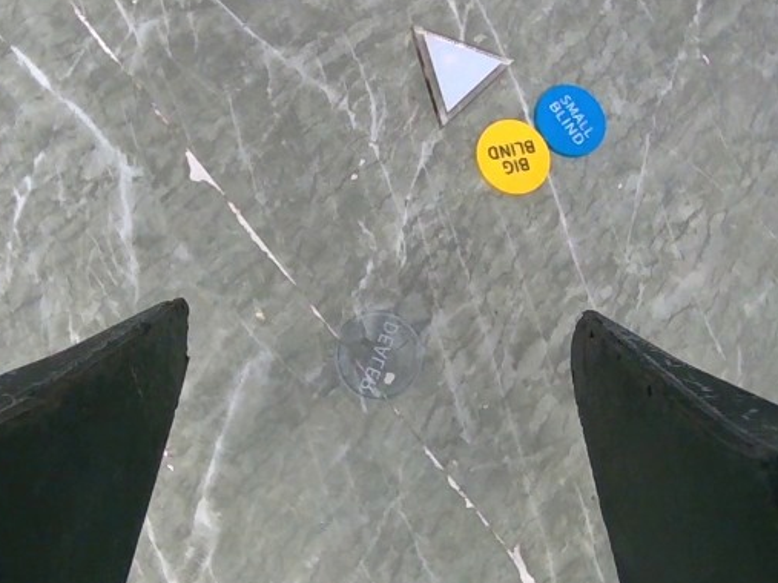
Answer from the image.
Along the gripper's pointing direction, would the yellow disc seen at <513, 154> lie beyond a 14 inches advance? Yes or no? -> no
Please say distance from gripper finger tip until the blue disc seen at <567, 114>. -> approx 13.0 inches
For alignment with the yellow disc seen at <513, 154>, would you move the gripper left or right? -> I'd say right.
